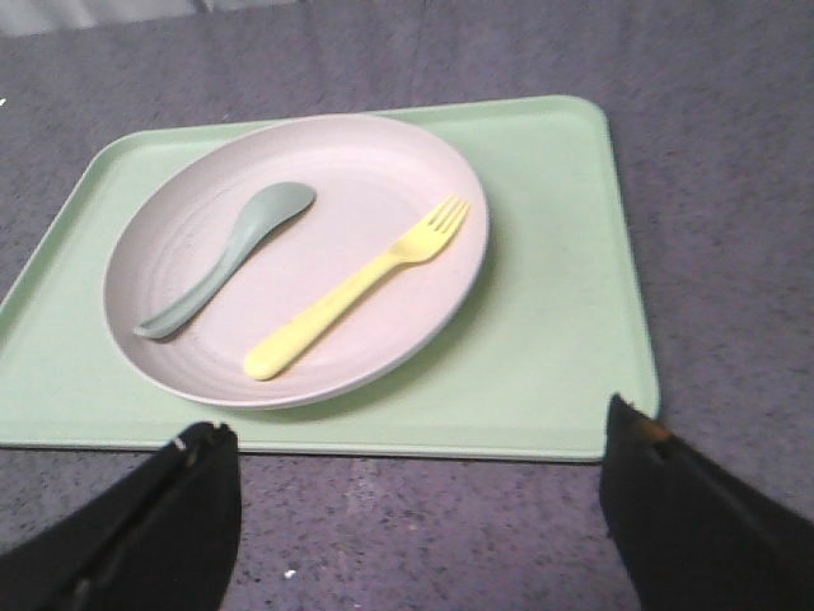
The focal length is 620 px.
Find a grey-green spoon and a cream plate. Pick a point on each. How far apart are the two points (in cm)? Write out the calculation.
Grey-green spoon: at (281, 200), depth ~ 40.9 cm
Cream plate: at (377, 171), depth ~ 42.7 cm
Difference across the image ~ 6.6 cm
Depth difference = 42.7 - 40.9 = 1.8 cm
Straight-line distance = sqrt(difference across the image**2 + depth difference**2) = sqrt(6.6**2 + 1.8**2) = 6.8 cm
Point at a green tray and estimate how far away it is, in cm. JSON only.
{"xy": [547, 337], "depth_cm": 32.2}
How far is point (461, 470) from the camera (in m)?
0.287
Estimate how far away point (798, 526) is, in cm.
7.5
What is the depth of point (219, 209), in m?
0.426
